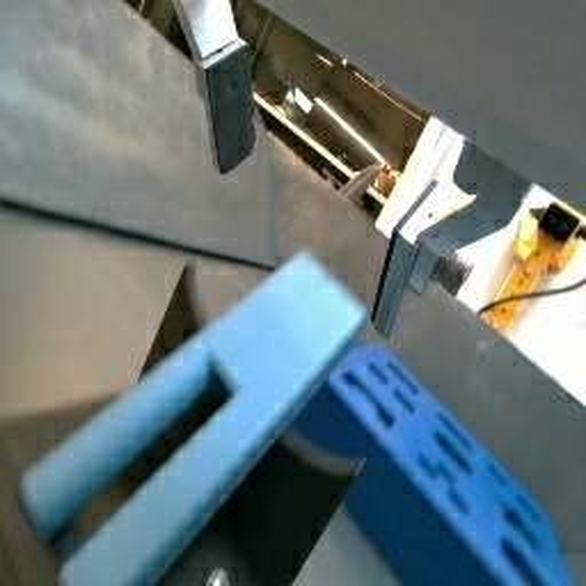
Does the point at (x=438, y=381) or the point at (x=88, y=159) sit farther from the camera?
=> point at (x=438, y=381)
what depth is the point at (x=543, y=220) at
(in centimetres)
=> 52.2
Please give distance of the point at (x=438, y=381) from the point at (x=566, y=532). (in centimetres)
=> 19.9
If I'm looking through this camera, how far away is the point at (x=566, y=532)? (in centimetres)
=> 45.0
Now determine: the point at (x=488, y=417) or the point at (x=78, y=358), which is farther from the camera?
=> point at (x=488, y=417)
Find the distance between the point at (x=543, y=220) and the point at (x=88, y=159). (in centimetres)
=> 59.7
Report the depth value at the point at (x=436, y=527). (in centimetres)
=> 23.6
For the log: distance between the point at (x=78, y=358) and the point at (x=436, y=527)? (in centimetres)
=> 24.2
